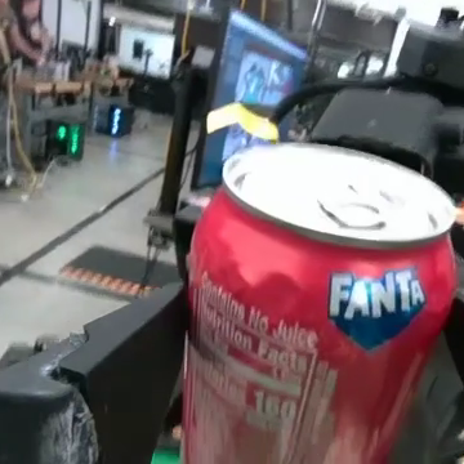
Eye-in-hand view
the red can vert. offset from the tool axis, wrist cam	Up: 2.4 cm.
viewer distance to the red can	7.5 cm.
